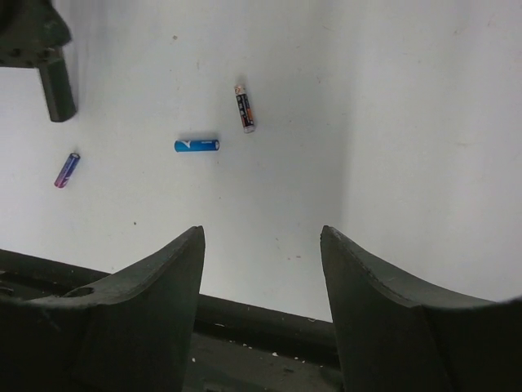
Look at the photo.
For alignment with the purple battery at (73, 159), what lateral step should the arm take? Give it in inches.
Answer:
Left by 8 in
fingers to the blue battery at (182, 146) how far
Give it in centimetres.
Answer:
18 cm
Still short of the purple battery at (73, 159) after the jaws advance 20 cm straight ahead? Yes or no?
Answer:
No
